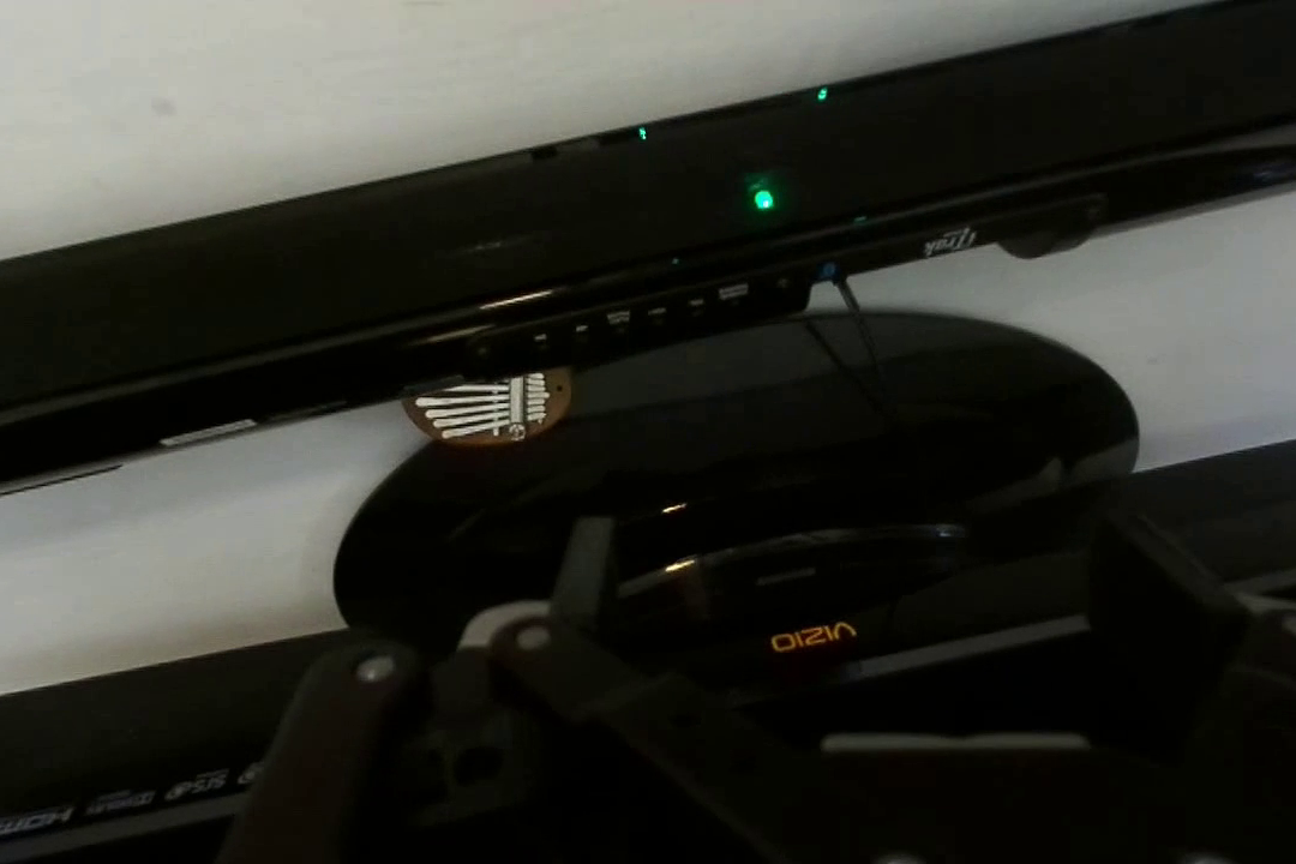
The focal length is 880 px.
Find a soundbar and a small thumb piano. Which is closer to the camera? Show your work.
Soundbar: pixel (303, 281), depth: about 29.3 cm
Small thumb piano: pixel (483, 409), depth: about 36.0 cm
Depths: 29.3 < 36.0
Answer: soundbar
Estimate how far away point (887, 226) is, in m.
0.293
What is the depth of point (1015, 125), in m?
0.306
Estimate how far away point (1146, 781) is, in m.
0.089
